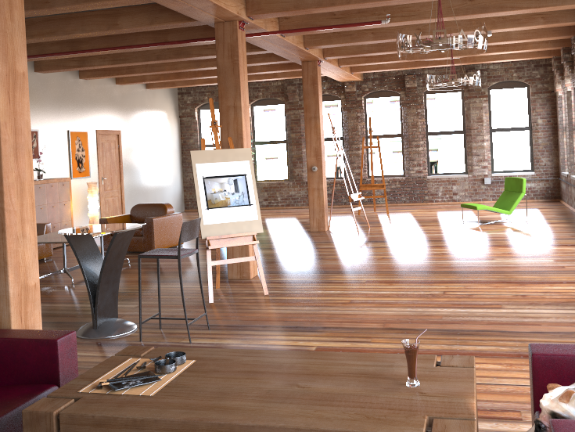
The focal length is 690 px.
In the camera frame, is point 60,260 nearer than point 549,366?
No

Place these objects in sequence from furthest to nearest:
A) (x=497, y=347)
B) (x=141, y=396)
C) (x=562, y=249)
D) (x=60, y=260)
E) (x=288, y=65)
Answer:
(x=288, y=65)
(x=60, y=260)
(x=562, y=249)
(x=497, y=347)
(x=141, y=396)

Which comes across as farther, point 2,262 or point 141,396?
point 2,262

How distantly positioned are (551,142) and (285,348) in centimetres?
1245

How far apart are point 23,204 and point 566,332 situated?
13.5ft

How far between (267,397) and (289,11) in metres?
5.91

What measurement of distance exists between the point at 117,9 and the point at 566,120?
978cm

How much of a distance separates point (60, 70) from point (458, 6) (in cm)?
709

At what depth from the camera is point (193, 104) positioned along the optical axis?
18.0 meters

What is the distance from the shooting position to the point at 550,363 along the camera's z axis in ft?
10.0

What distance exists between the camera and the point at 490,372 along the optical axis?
4668 millimetres

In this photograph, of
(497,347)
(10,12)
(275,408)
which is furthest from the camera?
(497,347)

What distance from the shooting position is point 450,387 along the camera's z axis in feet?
9.35

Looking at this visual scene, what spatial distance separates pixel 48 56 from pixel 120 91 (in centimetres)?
549

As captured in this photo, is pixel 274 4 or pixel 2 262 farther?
pixel 274 4

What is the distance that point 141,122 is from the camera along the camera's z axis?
16.1 meters

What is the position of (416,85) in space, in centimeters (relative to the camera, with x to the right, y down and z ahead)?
(308, -310, 1636)

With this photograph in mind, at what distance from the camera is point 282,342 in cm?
562

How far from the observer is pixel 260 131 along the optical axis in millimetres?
17882

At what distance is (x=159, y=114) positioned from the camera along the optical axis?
1702 centimetres

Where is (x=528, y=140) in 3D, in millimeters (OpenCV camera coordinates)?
(5643, -1772, 16221)

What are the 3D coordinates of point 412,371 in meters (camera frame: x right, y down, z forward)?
(0.51, 0.62, 2.87)

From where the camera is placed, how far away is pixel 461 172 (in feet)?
54.8
